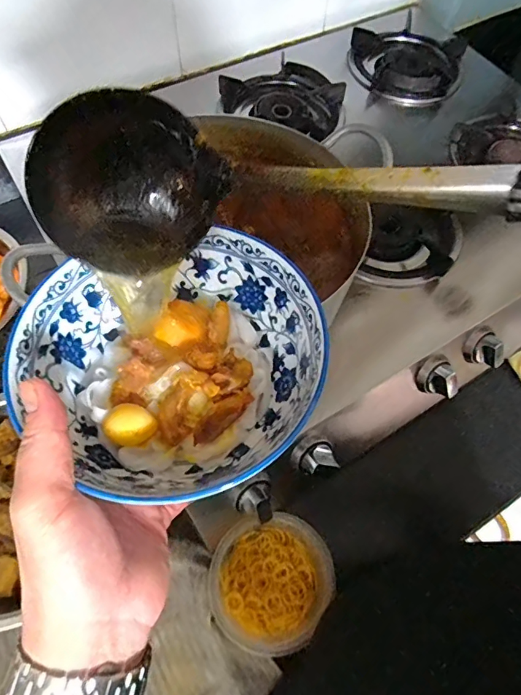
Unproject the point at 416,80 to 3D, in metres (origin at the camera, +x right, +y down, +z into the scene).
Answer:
(0.259, -0.444, 0.745)

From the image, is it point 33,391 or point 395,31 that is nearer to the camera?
point 33,391

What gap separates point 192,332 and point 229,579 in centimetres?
35.6

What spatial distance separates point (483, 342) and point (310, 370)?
41.9cm

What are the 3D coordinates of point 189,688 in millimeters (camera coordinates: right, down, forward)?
(-76, 366, 496)

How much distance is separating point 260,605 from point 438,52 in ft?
3.048

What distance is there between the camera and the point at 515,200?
172mm

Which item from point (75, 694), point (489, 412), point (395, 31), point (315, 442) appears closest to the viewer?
point (75, 694)

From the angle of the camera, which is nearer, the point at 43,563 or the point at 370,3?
the point at 43,563

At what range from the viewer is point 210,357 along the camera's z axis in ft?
0.893

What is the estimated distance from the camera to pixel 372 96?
0.782m

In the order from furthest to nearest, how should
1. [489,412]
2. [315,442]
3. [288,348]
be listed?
[489,412], [315,442], [288,348]

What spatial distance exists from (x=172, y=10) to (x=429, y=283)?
1.848ft

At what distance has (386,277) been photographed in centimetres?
61.1

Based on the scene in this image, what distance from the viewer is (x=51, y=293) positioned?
27.1 cm

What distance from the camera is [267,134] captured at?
47.9 cm

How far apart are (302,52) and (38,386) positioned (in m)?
0.794

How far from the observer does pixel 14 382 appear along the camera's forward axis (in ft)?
0.783

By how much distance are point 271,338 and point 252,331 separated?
0.046 ft

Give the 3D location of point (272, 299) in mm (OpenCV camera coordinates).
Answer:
(8, -31, 297)

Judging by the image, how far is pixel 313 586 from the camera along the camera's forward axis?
524 mm

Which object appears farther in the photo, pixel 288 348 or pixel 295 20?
pixel 295 20

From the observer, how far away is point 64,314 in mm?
282
